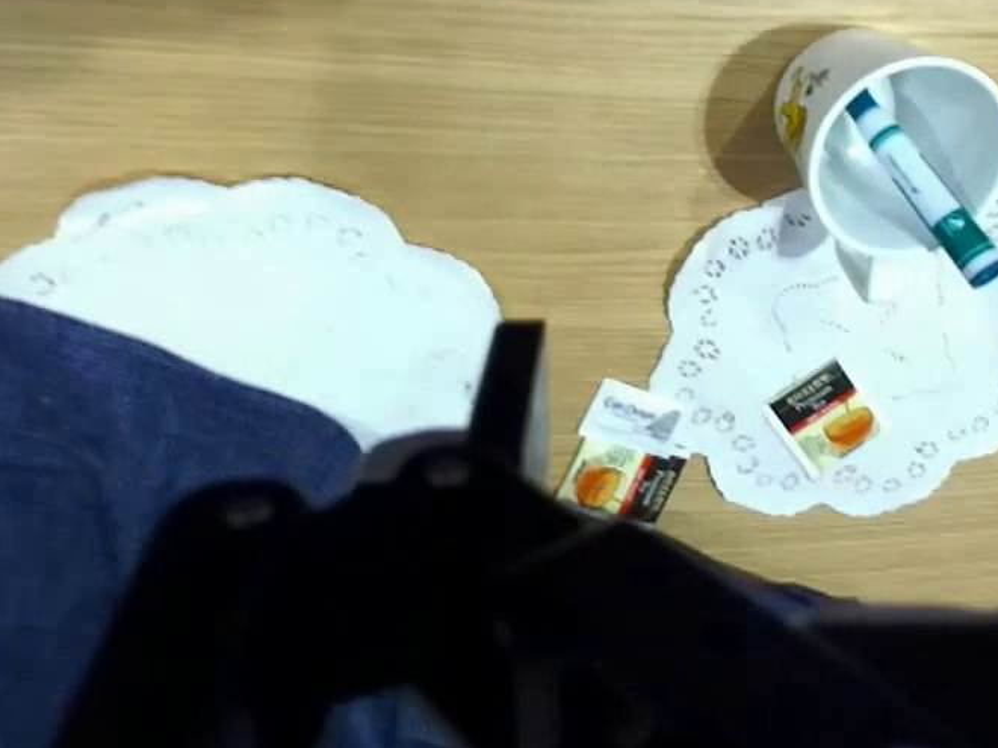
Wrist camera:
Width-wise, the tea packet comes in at 48 mm.
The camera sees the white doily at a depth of 636 mm.
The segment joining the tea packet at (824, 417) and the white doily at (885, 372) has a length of 43 mm.
